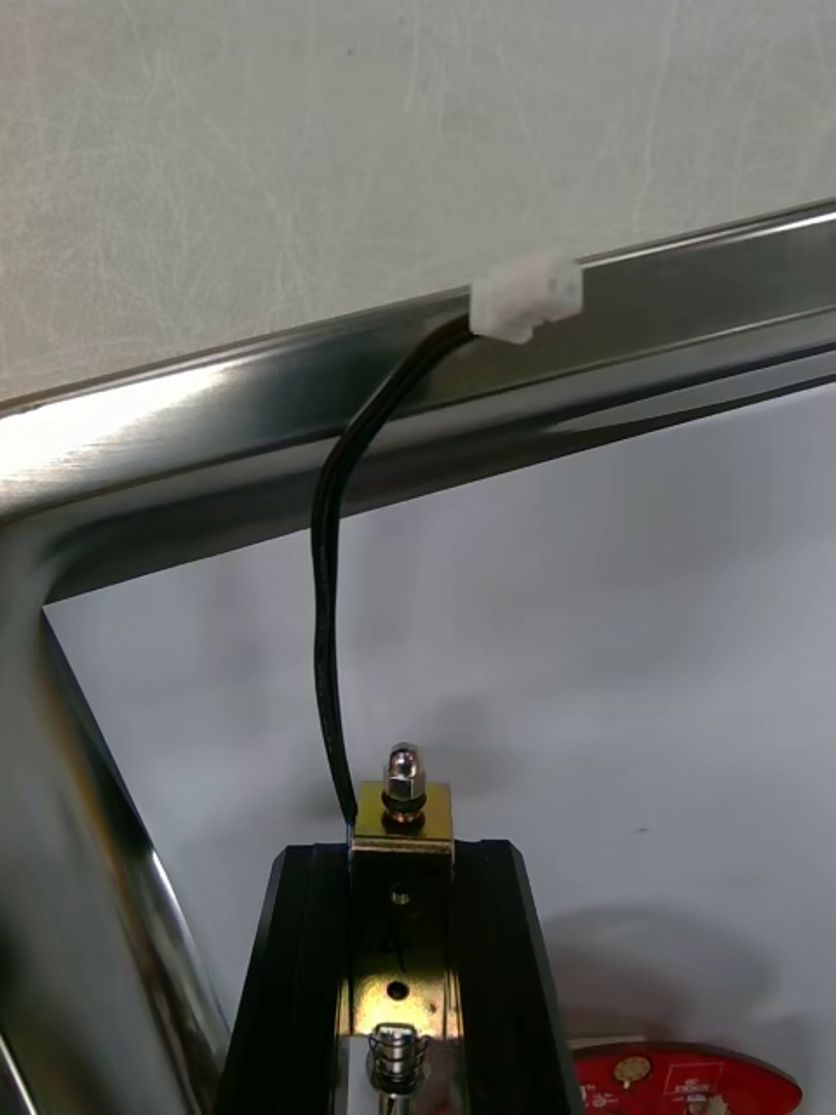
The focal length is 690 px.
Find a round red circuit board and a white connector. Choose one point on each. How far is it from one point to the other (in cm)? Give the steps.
Round red circuit board: at (688, 1077), depth: about 11.4 cm
White connector: at (528, 300), depth: about 7.5 cm
Difference across the image: about 12.2 cm
Depth difference = 11.4 - 7.5 = 3.9 cm
Total distance = sqrt(difference across the image^2 + depth difference^2) = sqrt(12.2^2 + 3.9^2) = 12.8 cm
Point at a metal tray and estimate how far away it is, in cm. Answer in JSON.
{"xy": [208, 412], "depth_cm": 7.5}
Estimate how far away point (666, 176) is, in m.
0.104
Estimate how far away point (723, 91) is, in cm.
10.2
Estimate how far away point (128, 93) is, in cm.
9.5
